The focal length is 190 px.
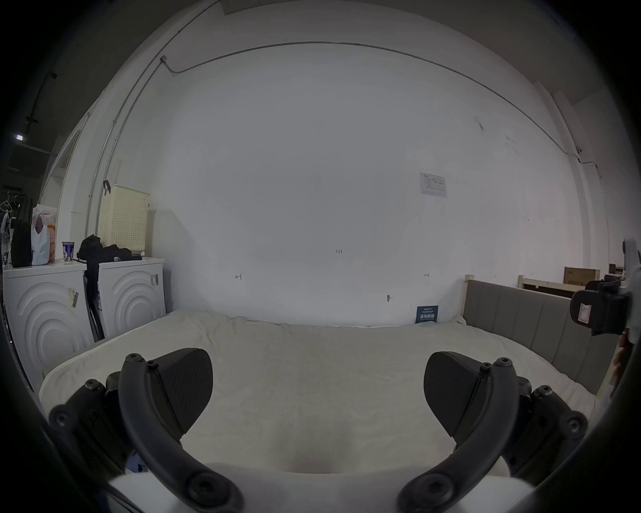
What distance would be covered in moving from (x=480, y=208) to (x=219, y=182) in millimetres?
2000

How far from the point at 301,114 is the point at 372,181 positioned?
0.731 metres

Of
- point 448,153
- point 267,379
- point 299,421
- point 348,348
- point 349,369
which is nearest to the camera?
point 299,421

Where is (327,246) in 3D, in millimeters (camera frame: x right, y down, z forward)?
(41, -64, 1159)

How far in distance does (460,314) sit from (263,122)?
2001mm

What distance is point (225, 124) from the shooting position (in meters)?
1.143

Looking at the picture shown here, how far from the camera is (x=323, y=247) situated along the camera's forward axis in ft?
3.803

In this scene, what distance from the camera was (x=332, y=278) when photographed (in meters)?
1.161

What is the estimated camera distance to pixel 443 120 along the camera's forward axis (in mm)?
1116

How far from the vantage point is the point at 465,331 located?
866 millimetres

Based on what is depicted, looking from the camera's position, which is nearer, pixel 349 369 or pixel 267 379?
pixel 267 379

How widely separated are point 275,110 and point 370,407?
1.770 meters

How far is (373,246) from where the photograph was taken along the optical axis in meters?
1.155

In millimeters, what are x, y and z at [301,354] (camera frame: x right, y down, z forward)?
(-83, 413, 742)

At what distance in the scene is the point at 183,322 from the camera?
0.845m

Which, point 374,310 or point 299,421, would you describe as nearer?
point 299,421

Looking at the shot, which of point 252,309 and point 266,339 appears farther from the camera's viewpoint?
point 252,309

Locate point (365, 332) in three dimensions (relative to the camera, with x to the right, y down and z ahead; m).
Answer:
(0.250, 0.425, 1.006)

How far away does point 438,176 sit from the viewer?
3.724ft

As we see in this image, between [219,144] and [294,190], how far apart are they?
741 millimetres

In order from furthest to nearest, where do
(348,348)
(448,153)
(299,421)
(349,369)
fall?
(448,153)
(348,348)
(349,369)
(299,421)

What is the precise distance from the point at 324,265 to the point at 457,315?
1043 millimetres

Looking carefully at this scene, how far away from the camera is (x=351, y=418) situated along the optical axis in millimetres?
385
